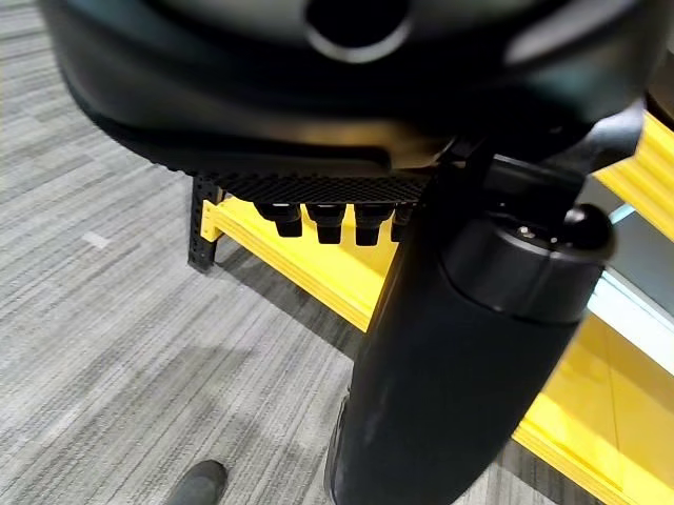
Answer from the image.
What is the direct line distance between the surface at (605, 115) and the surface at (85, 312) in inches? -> 27.4 inches.
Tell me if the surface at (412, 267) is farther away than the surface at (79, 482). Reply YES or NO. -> NO.
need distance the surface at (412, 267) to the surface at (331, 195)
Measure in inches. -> 1.3 inches.
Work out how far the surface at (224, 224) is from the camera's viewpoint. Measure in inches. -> 21.5 inches.
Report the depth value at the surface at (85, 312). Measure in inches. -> 21.2 inches.
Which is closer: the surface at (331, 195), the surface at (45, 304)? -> The surface at (331, 195).
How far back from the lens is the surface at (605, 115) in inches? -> 2.0 inches.
